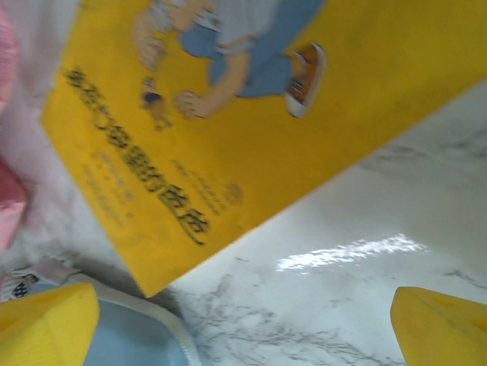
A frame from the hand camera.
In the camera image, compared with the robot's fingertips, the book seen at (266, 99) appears higher.
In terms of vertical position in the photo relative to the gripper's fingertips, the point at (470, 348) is further down.
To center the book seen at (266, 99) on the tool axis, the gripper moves 1 centimeter right and 5 centimeters up.
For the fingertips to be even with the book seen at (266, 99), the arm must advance 4 centimeters.
